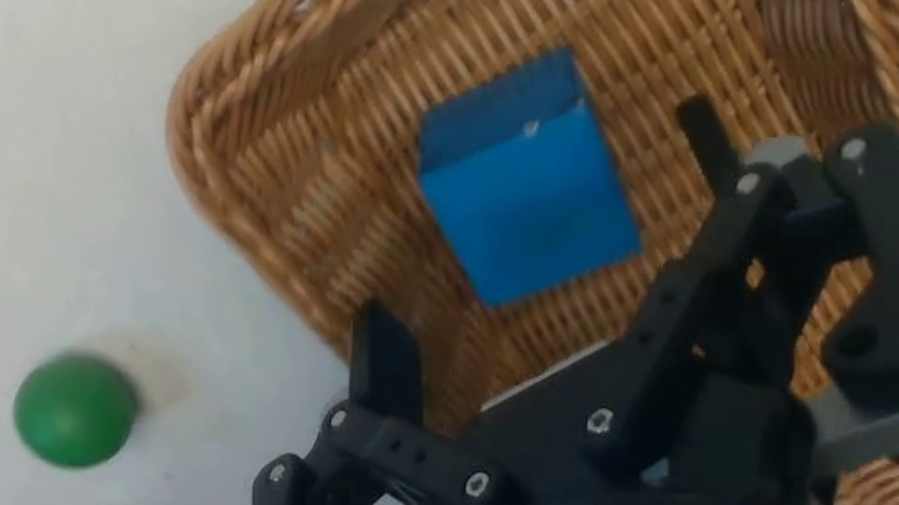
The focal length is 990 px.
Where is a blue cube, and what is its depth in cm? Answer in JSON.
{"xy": [527, 176], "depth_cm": 27.3}
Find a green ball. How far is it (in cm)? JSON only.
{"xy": [77, 410], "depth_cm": 37.3}
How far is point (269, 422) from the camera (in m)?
0.419
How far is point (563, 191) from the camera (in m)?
0.275
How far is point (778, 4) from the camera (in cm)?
29.2
